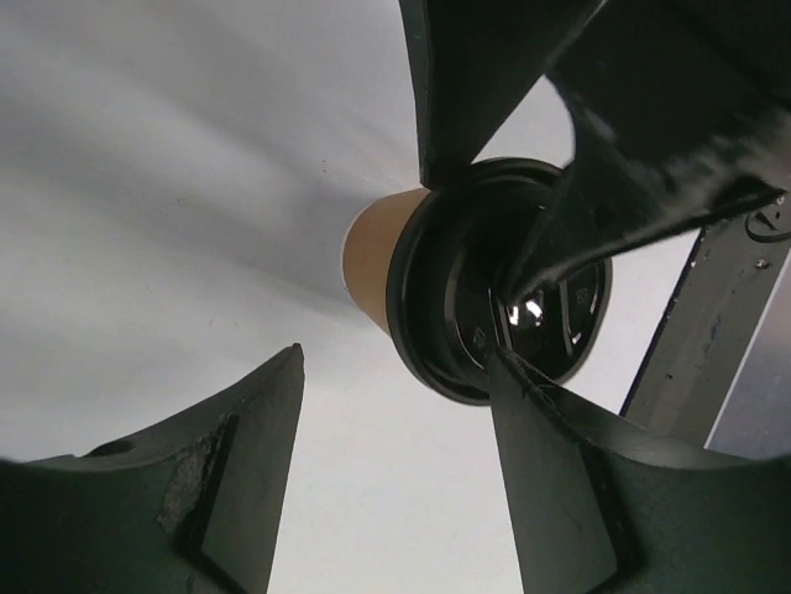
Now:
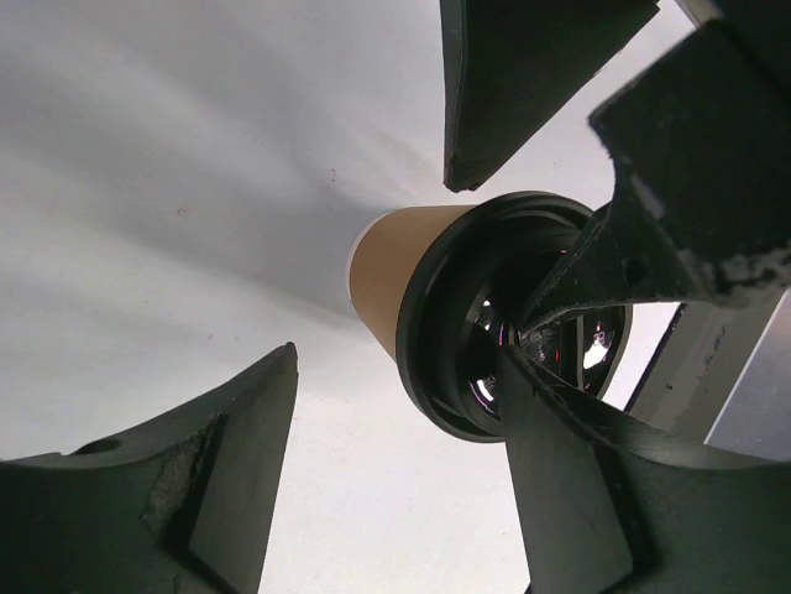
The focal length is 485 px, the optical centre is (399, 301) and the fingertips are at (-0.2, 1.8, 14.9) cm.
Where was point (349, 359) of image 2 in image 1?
[346, 346]
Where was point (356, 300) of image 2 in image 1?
[351, 286]
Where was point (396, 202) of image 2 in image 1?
[384, 190]
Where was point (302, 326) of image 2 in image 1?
[299, 314]
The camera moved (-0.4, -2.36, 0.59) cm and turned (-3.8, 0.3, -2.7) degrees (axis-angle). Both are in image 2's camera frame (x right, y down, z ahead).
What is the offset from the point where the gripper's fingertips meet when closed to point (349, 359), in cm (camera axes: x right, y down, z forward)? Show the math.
Match in image 1: (346, 346)
Lens distortion: small
Corrected for the turn = (346, 346) rotated by (3.8, -0.3, 2.7) degrees = (342, 311)
Shift in y = 311 - 359 = -48 px
Pixels from centre = 311 - 301 = 10 px
Depth = (focal length · move down - pixels from centre · move ahead) / shift = (485 · (-2.36) - 10 · 0.59) / (-48) = (-1144.6 - 5.9) / (-48) = -1150.5 / (-48) = 24.0 cm
Right of the camera = (x - centre x) · depth / focal length = (349 - 399) · 24.0 / 485 = -2.5 cm
Down from the camera = (y - centre y) · depth / focal length = (359 - 301) · 24.0 / 485 = 2.9 cm
From the fingertips = (right, down, depth) - fingertips = (-2.5, 2.9, 24.0) - (-0.2, 1.8, 14.9) = (-2.3, 1.1, 9.1) cm
Would the fingertips close on that exact spot? no
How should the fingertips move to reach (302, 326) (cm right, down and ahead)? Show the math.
Match in image 1: (299, 314)
Lens distortion: small
Corrected for the turn = (299, 314) rotated by (3.8, -0.3, 2.7) degrees = (297, 277)
Shift in y = 277 - 326 = -49 px
Pixels from centre = 277 - 301 = -24 px
Depth = (focal length · move down - pixels from centre · move ahead) / shift = (485 · (-2.36) - (-24) · 0.59) / (-49) = (-1144.6 - (-14.16)) / (-49) = -1130.44 / (-49) = 23.1 cm
Right of the camera = (x - centre x) · depth / focal length = (302 - 399) · 23.1 / 485 = -4.6 cm
Down from the camera = (y - centre y) · depth / focal length = (326 - 301) · 23.1 / 485 = 1.2 cm
From the fingertips = (right, down, depth) - fingertips = (-4.6, 1.2, 23.1) - (-0.2, 1.8, 14.9) = (-4.4, -0.6, 8.2) cm
Would the fingertips close on that exact spot? no
